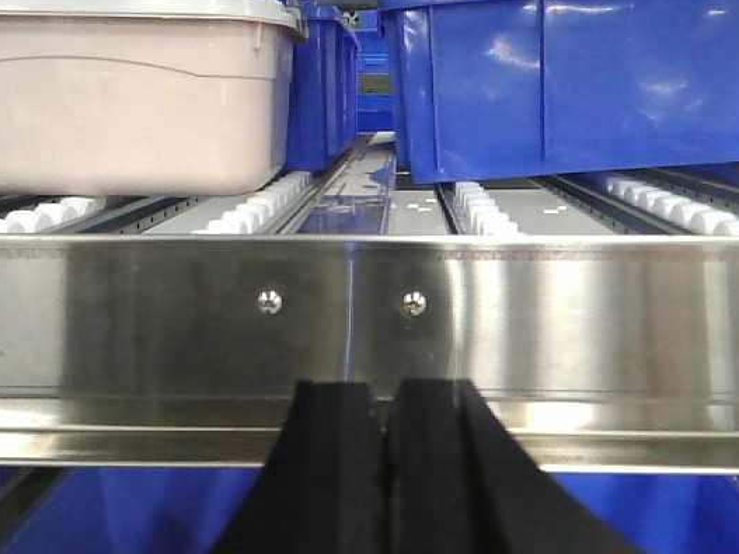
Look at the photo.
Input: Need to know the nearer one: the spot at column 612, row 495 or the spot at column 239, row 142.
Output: the spot at column 239, row 142
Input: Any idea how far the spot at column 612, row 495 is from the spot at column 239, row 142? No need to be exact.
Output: 64 centimetres
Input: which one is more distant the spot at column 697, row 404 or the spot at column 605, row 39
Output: the spot at column 605, row 39
